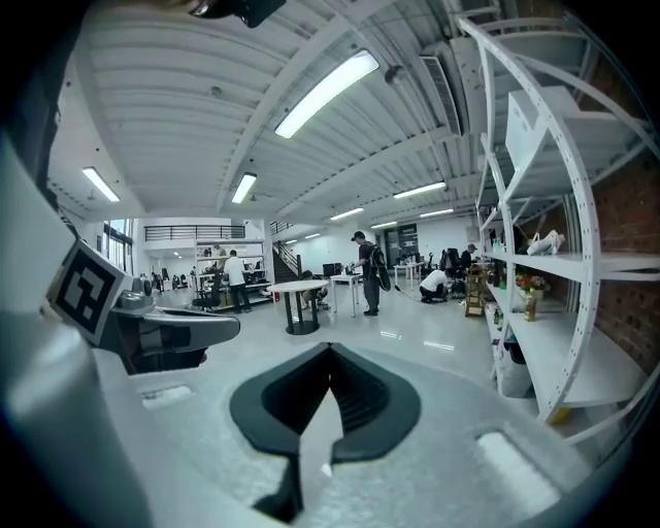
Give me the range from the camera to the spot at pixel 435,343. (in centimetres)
About 152.6 centimetres.
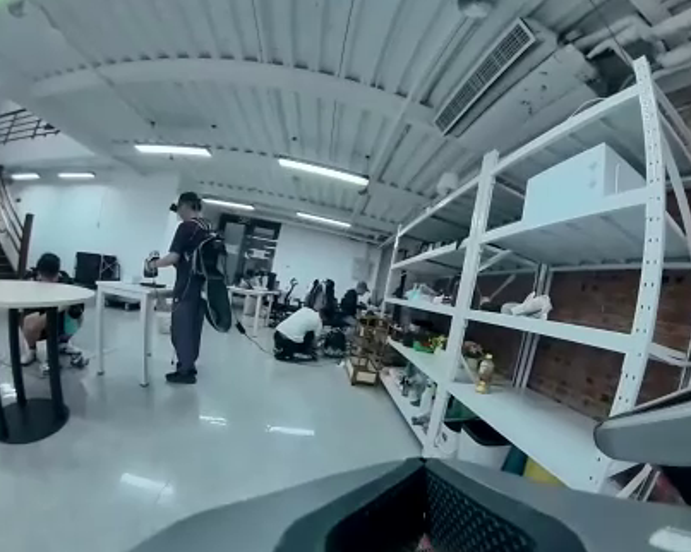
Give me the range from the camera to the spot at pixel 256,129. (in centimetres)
About 345.6 centimetres.
